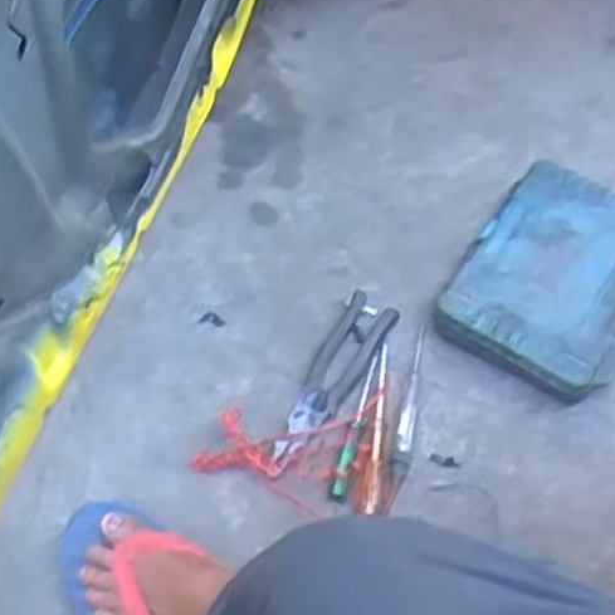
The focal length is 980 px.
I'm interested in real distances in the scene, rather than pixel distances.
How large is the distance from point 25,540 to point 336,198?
1.611ft

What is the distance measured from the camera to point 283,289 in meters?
1.076

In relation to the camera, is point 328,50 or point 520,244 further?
point 328,50

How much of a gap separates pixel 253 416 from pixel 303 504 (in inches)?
4.33

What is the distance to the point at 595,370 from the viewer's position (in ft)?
3.123

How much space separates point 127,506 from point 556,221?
51.8 centimetres

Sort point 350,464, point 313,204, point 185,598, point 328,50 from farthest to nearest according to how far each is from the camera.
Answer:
1. point 328,50
2. point 313,204
3. point 350,464
4. point 185,598

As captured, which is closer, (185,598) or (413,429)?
(185,598)

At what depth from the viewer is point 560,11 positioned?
128.1 centimetres

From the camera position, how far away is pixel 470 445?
95.9 cm

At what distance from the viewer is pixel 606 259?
995 mm

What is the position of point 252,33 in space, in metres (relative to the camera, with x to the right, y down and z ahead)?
(-0.070, -0.349, 1.254)

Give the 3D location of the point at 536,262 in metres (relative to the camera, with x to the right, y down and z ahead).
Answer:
(0.234, -0.046, 1.006)

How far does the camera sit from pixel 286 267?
42.71 inches

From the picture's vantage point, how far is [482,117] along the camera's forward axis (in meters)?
1.153

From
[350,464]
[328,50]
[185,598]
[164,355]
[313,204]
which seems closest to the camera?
[185,598]

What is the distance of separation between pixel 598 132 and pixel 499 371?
33.8 cm

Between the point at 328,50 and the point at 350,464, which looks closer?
the point at 350,464

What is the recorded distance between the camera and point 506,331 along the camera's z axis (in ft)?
3.191

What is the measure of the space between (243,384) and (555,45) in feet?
1.970

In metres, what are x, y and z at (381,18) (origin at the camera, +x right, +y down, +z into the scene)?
(0.097, -0.377, 1.285)

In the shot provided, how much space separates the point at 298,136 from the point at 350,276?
0.646ft

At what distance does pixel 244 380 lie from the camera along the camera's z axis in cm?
100.7
